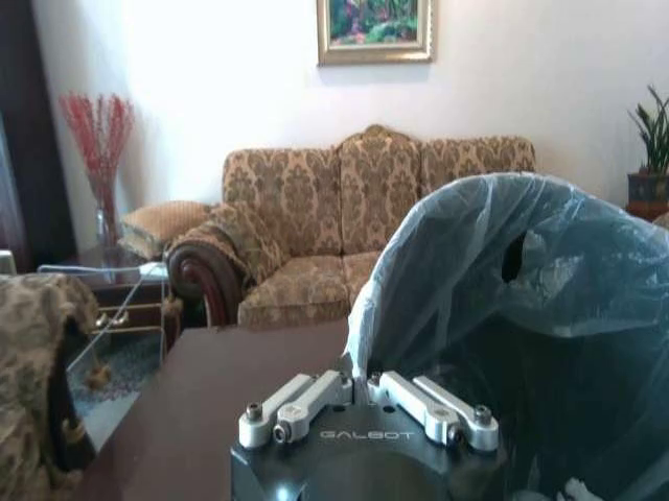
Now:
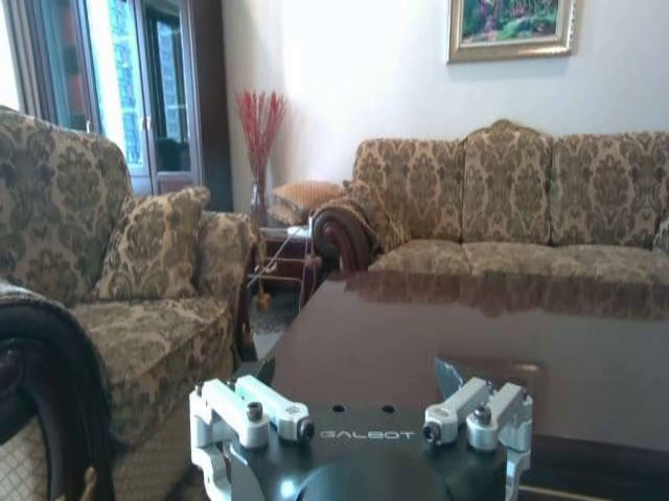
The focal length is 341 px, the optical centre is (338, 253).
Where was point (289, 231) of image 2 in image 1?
[141, 270]
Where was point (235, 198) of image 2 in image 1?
[76, 228]
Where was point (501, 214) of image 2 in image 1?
[378, 222]
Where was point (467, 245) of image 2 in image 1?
[348, 259]
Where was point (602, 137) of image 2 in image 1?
[462, 142]
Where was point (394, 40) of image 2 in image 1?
[259, 38]
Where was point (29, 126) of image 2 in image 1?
out of view
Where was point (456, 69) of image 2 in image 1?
[326, 72]
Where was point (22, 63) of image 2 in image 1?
out of view
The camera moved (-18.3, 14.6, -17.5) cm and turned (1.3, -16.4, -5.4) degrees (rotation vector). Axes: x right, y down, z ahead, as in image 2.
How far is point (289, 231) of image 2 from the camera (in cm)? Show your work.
Same point in image 1: (141, 270)
Lens distortion: small
Without the rotation = (141, 270) rotated by (-1.3, 16.4, 5.4) degrees = (254, 263)
Parallax in x = 254 − 289 = -35 px
Pixels from centre = 254 − 338 = -84 px
Depth = (focal length × move right − pixels from centre × move ahead) ÷ parallax = (341 × (-18.3) − (-84) × (-17.5)) ÷ (-35) = (-6240.3 − 1470) ÷ (-35) = -7710.3 ÷ (-35) = 220.3 cm
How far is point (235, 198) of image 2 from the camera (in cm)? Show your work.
Same point in image 1: (76, 228)
Lens distortion: small, but non-square pixels can throw off triangulation
Depth by eye ≈ 305.9 cm
